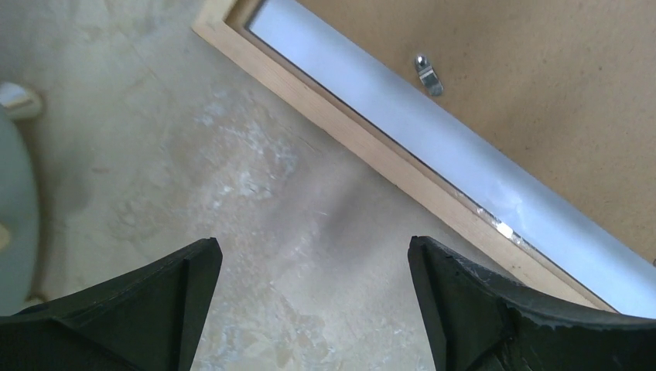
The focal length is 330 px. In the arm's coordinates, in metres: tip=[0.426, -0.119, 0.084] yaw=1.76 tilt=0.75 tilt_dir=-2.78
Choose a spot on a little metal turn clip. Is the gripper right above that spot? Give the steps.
Little metal turn clip: at (427, 75)
Going straight down, the gripper lands at: (337, 217)
Offset right in the image ≈ 0.054 m
Offset up in the image ≈ 0.087 m
Image right, in the arm's axes = (cos(yaw), sin(yaw)) = (cos(1.76), sin(1.76)) = (-0.188, 0.982)
Image up, in the arm's axes = (-sin(yaw), cos(yaw)) = (-0.982, -0.188)
Move = offset right · image right + offset up · image up = 0.054 · (-0.188, 0.982) + 0.087 · (-0.982, -0.188) = (-0.096, 0.037) m
New position = tip + move = (0.426, -0.119) + (-0.096, 0.037) = (0.330, -0.082) m
Distance to move = √((-0.096)² + 0.037²) = 0.103 m
Lined up (within 0.02 m)? 0.103 ≥ 0.02, so no
